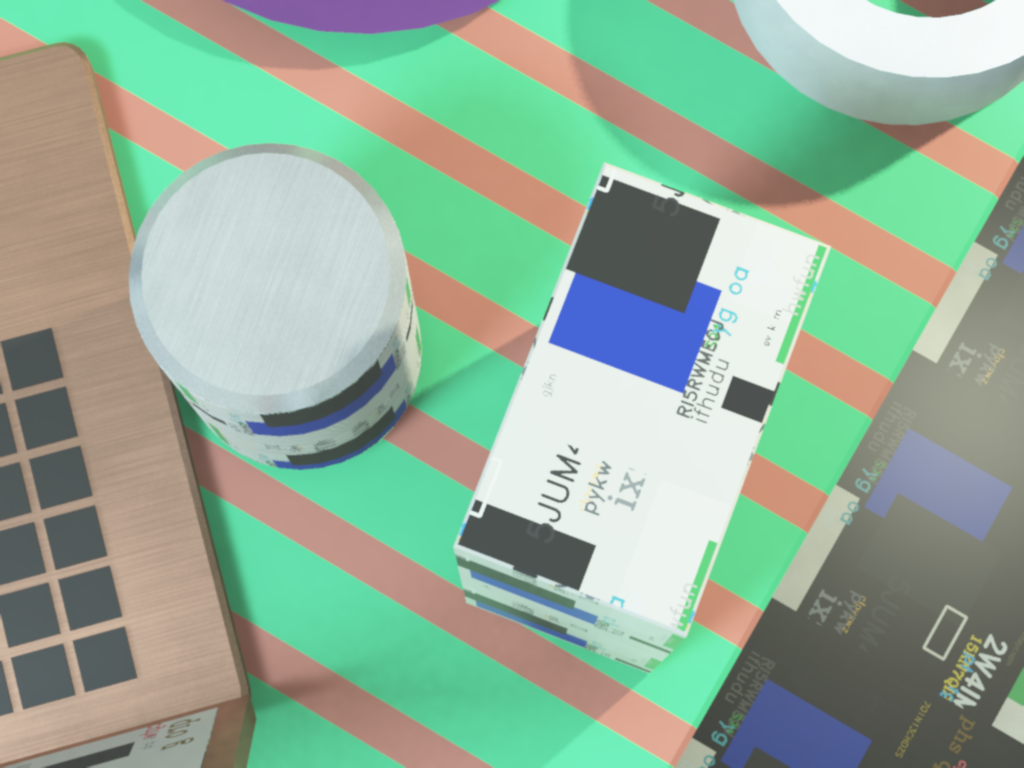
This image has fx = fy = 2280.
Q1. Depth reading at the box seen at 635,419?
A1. Close to 55.2 centimetres.

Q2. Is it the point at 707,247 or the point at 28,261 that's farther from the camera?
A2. The point at 28,261 is the more distant one.

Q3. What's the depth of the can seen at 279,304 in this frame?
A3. Close to 60.1 centimetres.

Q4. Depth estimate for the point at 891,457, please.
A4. Depth: 138.2 centimetres.

